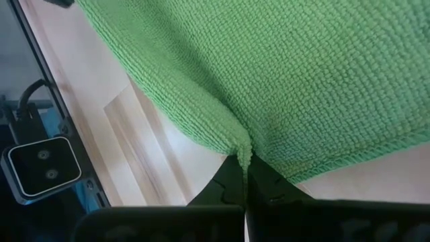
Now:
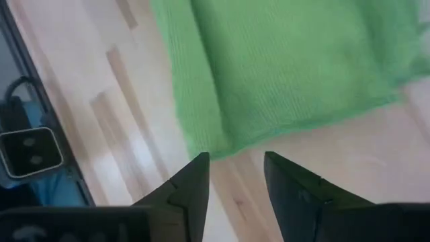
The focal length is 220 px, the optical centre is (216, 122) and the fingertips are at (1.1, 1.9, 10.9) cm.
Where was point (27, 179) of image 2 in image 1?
[43, 196]
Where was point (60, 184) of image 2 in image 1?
[87, 194]
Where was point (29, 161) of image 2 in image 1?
[44, 176]
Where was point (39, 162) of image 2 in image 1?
[55, 176]
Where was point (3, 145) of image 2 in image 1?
[14, 162]
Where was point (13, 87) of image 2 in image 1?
[30, 91]
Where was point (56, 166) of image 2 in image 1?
[74, 180]
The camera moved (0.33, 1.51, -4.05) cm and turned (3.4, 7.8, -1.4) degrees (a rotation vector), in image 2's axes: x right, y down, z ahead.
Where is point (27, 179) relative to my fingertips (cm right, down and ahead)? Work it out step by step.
Match in image 1: (43, 196)
Lens distortion: small
With the camera's turn undone = (43, 196) rotated by (-3.4, -7.8, 1.4) degrees = (-19, 217)
Shift in x = -19 - 27 = -46 px
Pixels from centre = -19 - 216 = -235 px
Depth = (focal length × move right - pixels from centre × move ahead) / shift = (220 × 0.33 - (-235) × (-4.05)) / (-46) = (72.6 - 951.75) / (-46) = -879.15 / (-46) = 19.1 cm
Right of the camera ≈ -16.7 cm
Down from the camera ≈ 5.1 cm
From the fingertips = (right, down, depth) - fingertips = (-16.7, 5.1, 19.1) - (1.1, 1.9, 10.9) = (-17.8, 3.2, 8.2) cm
Would the fingertips close on that exact spot? no
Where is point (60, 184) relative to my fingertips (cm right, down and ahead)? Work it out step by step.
Match in image 1: (87, 194)
Lens distortion: small
With the camera's turn undone = (87, 194) rotated by (-3.4, -7.8, 1.4) degrees = (37, 213)
Shift in y = 213 - 184 = 29 px
Pixels from centre = 213 - 122 = 91 px
Depth = (focal length × move down - pixels from centre × move ahead) / shift = (220 × 1.51 - 91 × (-4.05)) / 29 = (332.2 - (-368.55)) / 29 = 700.75 / 29 = 24.2 cm
Right of the camera ≈ -17.4 cm
Down from the camera ≈ 7.0 cm
From the fingertips = (right, down, depth) - fingertips = (-17.4, 7.0, 24.2) - (1.1, 1.9, 10.9) = (-18.5, 5.1, 13.3) cm
Would the fingertips close on that exact spot? no
